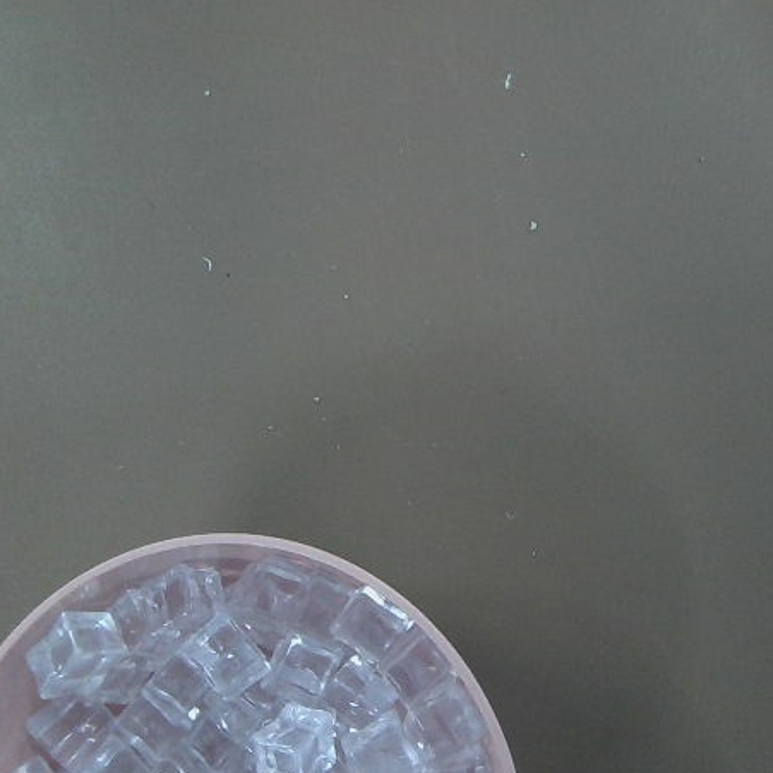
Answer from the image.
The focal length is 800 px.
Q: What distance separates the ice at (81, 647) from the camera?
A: Around 28 cm.
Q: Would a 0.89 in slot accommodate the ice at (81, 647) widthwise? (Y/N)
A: N.
